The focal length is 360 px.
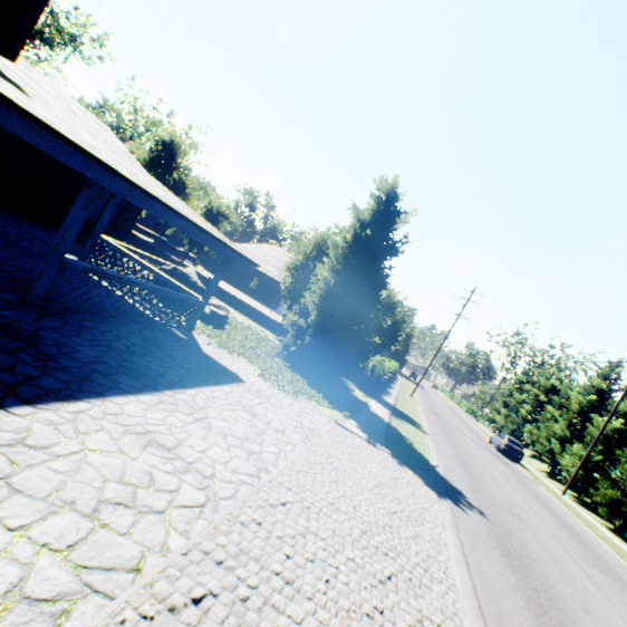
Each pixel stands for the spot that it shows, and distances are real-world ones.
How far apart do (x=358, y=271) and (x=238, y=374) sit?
9.15m

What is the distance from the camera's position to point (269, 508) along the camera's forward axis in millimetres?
4692

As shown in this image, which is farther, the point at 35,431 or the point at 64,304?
the point at 64,304

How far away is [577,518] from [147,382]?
22506 millimetres

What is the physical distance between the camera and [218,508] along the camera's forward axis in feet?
13.8

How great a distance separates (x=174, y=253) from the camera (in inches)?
1499

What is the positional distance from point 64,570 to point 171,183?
2952 cm

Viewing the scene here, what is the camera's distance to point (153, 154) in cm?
2736

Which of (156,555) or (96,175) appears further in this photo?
(96,175)

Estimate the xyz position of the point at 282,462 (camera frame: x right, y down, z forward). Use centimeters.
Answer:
(-53, 265, 623)

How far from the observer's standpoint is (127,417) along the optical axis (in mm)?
5043

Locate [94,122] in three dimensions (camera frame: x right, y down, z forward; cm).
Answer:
(-1136, -990, 1967)

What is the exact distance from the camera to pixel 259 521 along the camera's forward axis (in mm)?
4318

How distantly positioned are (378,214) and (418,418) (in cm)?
1222

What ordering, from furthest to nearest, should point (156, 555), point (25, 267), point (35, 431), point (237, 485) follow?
point (25, 267) > point (237, 485) > point (35, 431) > point (156, 555)

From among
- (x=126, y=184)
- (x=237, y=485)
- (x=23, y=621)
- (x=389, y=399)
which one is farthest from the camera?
(x=389, y=399)

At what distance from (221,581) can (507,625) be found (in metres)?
4.60

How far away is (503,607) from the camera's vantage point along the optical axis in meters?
5.36

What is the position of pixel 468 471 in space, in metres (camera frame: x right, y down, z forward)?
(6.54, 6.69, 14.46)

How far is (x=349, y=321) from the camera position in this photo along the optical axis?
53.1 feet

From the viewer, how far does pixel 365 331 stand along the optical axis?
16609 mm

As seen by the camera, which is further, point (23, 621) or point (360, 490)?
point (360, 490)

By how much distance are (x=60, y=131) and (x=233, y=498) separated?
18.5 ft
